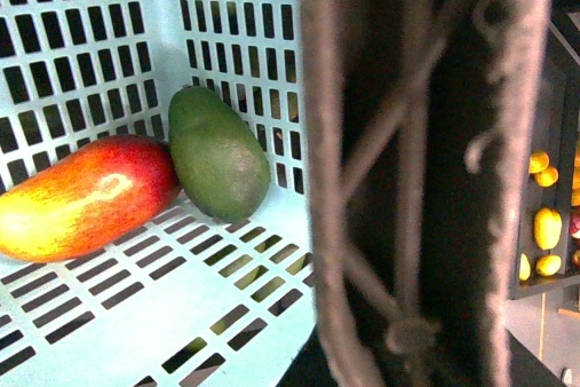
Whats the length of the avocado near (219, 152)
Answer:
9.2 centimeters
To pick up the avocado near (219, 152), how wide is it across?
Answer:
5.4 centimeters
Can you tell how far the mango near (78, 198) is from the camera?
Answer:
25.1 centimeters
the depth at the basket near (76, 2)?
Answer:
26.9 centimeters
